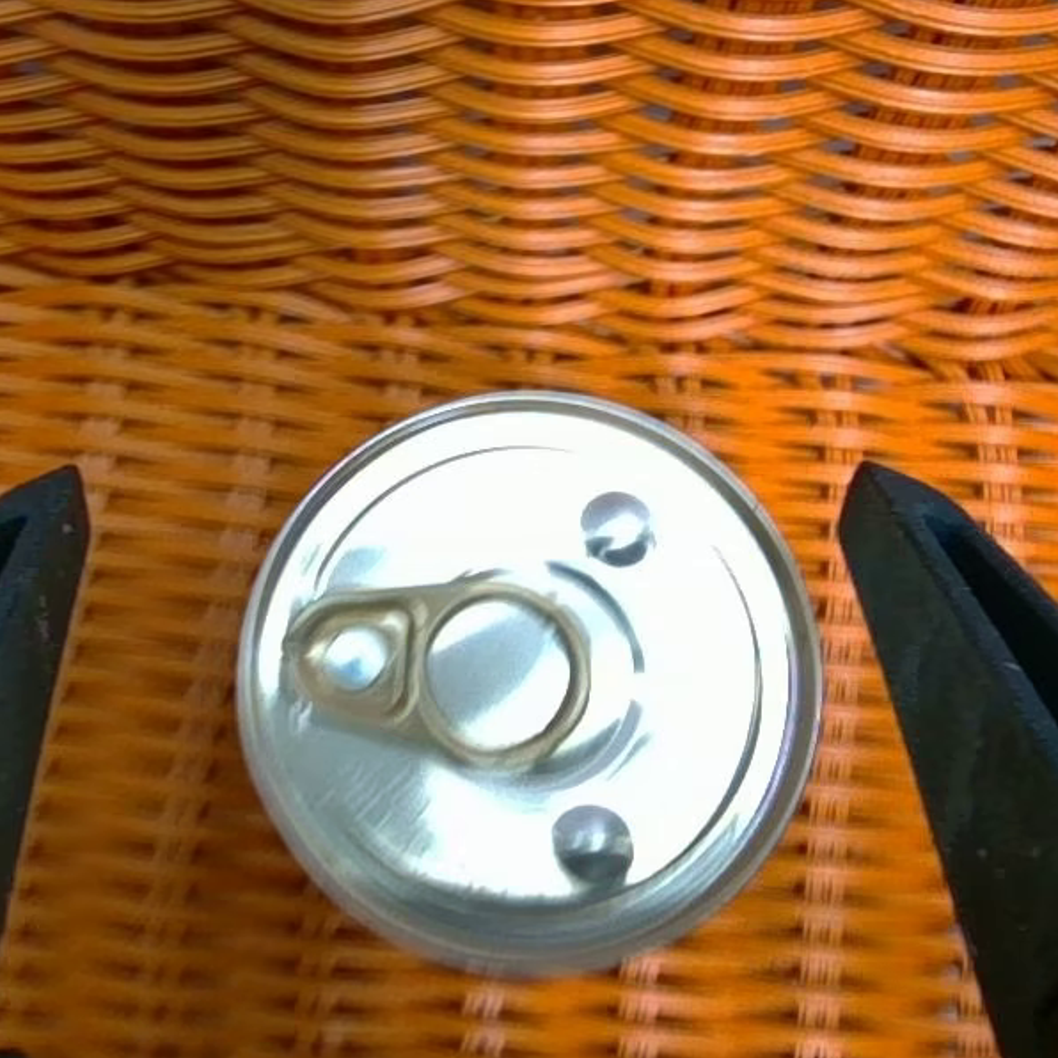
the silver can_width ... 6.9 cm
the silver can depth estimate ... 13.7 cm
